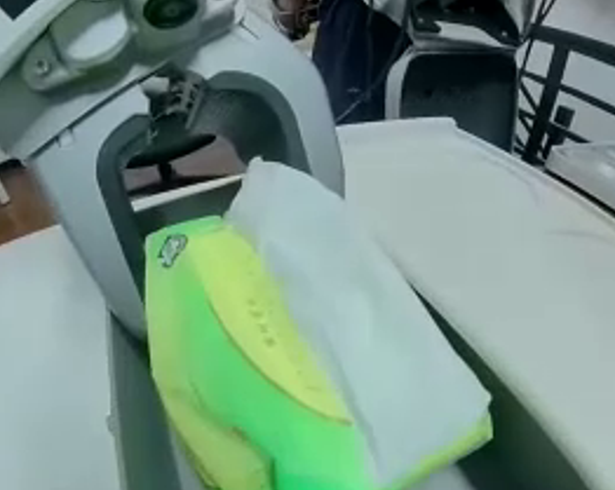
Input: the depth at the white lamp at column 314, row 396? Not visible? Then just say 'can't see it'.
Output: can't see it
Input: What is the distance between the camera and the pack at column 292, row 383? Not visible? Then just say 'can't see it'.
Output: 9.1 centimeters
